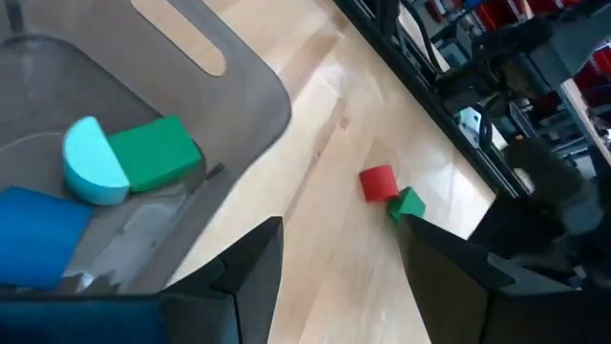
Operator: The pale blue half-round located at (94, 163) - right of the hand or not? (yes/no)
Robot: No.
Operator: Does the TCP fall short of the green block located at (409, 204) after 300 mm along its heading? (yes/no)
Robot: No.
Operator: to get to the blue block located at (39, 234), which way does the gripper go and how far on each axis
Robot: Left 115 mm, down 8 mm, forward 7 mm.
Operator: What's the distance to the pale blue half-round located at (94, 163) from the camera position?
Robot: 132 mm.
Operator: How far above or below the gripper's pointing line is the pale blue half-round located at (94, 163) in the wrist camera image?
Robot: Up 13 mm.
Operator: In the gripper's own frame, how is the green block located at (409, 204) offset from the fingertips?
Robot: Right 88 mm, down 80 mm, forward 178 mm.
